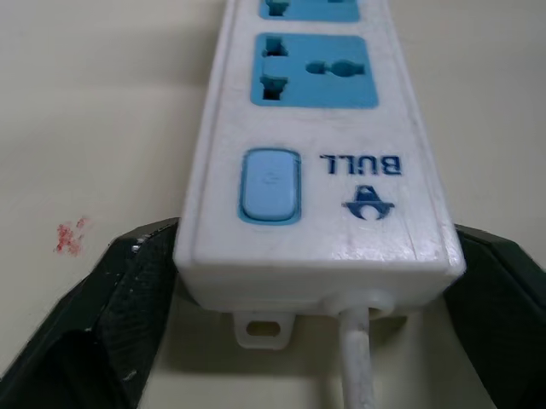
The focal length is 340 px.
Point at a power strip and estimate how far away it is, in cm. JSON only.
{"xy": [316, 213], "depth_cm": 7.0}
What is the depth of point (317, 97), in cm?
8.7
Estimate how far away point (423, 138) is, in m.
0.079
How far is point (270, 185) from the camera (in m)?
0.073
